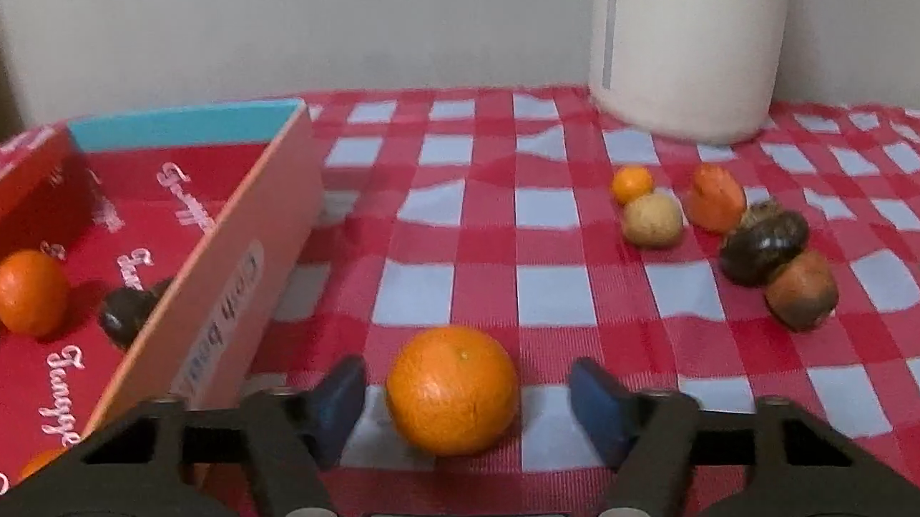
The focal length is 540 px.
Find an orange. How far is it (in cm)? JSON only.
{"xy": [451, 385], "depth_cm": 14.2}
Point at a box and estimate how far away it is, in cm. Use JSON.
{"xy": [208, 198], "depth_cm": 27.2}
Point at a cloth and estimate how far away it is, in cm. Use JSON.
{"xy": [470, 207], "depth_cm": 26.4}
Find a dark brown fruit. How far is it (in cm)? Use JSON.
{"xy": [804, 288], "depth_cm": 17.3}
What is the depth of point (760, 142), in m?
0.32
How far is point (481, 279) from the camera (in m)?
0.22
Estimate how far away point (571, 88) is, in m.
0.38
